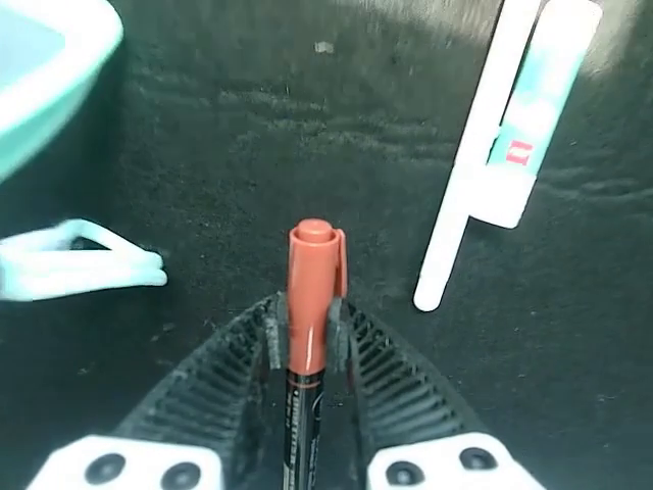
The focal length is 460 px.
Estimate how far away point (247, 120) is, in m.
0.206
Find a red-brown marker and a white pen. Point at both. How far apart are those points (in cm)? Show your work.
Red-brown marker: pixel (308, 296), depth: about 13.3 cm
White pen: pixel (473, 185), depth: about 21.2 cm
Offset in the image plane: about 8.4 cm
Depth offset = 21.2 - 13.3 = 7.9 cm
Distance = sqrt(offset in the image plane^2 + depth offset^2) = sqrt(8.4^2 + 7.9^2) = 11.5 cm
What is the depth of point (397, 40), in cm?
20.2
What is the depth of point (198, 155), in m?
0.208
